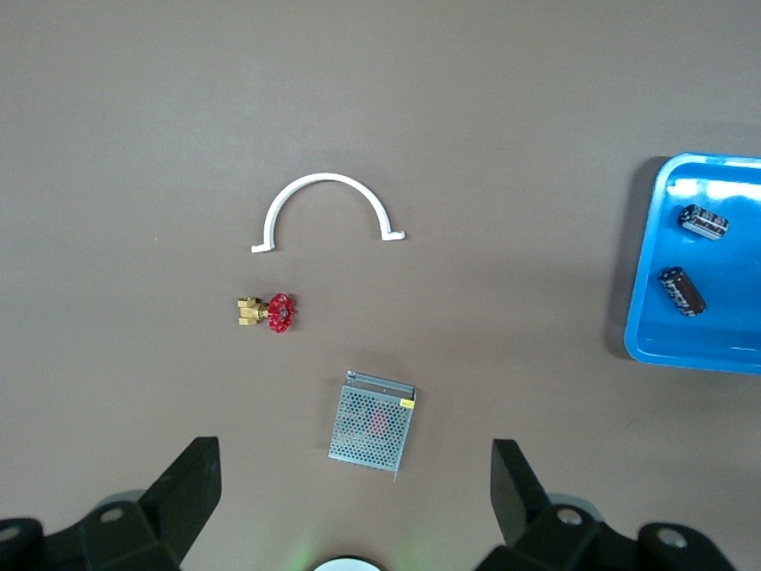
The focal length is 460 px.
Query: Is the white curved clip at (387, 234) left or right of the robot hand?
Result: right
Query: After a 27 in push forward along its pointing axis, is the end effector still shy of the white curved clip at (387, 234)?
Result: no
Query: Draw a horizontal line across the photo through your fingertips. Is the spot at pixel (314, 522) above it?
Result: no
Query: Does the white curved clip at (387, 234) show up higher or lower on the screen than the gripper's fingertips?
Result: higher
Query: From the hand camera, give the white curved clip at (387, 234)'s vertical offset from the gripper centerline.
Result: up: 3.8 in
